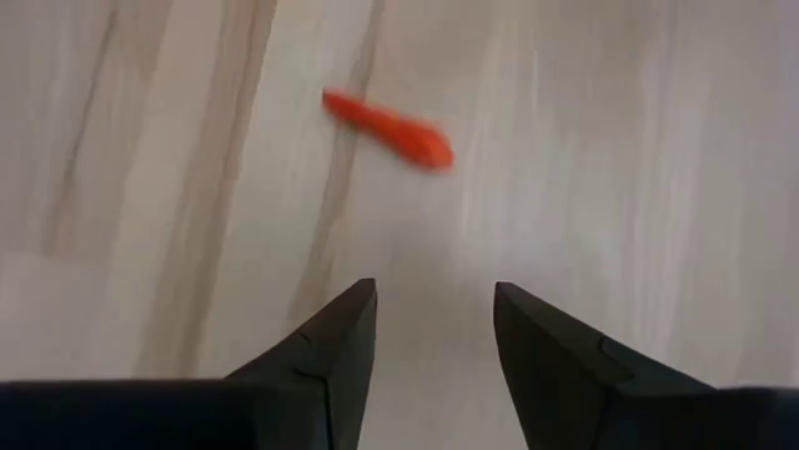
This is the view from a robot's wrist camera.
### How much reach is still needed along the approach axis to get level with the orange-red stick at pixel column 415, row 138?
0.065m

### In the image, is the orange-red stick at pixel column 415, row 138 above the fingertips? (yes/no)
yes

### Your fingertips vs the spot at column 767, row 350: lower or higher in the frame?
higher

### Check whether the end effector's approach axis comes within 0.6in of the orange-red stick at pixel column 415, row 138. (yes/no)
no

